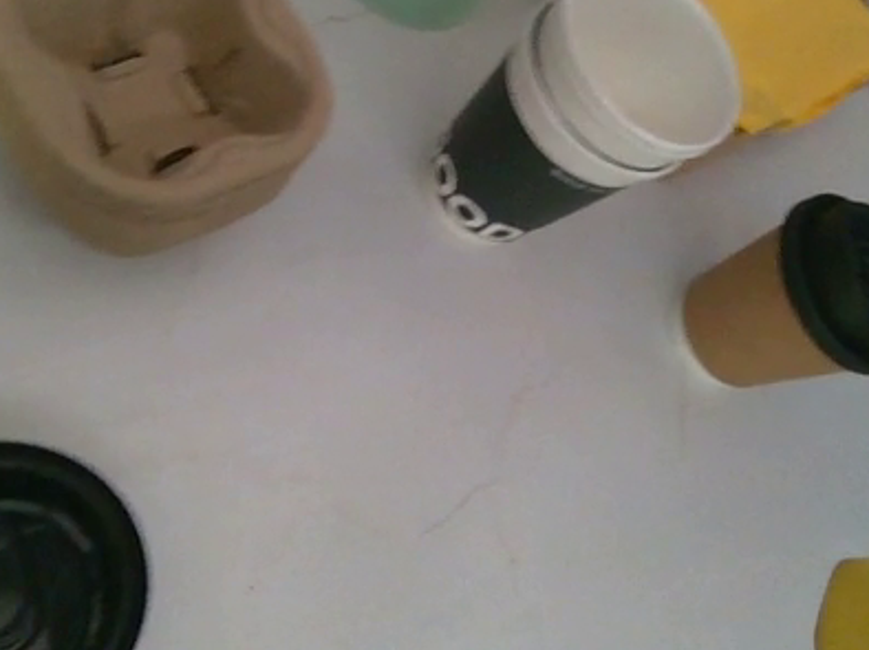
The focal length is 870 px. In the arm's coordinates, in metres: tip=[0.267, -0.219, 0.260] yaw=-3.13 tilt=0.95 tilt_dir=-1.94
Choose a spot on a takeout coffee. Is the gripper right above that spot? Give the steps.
Takeout coffee: pixel (601, 100)
Spot straight below the gripper: (72, 643)
Error right in the image ≈ 0.147 m
Error up in the image ≈ 0.180 m
Image right, in the arm's axes = (cos(yaw), sin(yaw)) = (cos(-3.13), sin(-3.13)) = (-1.000, -0.012)
Image up, in the arm's axes = (-sin(yaw), cos(yaw)) = (0.012, -1.000)
Move = error right × image right + error up × image up = 0.147 × (-1.000, -0.012) + 0.180 × (0.012, -1.000) = (-0.145, -0.182) m
Goal = tip + move = (0.267, -0.219) + (-0.145, -0.182) = (0.122, -0.401) m
Length of the move = √((-0.145)² + (-0.182)²) = 0.233 m
Lined up (within 0.02 m)? 0.233 ≥ 0.02, so no
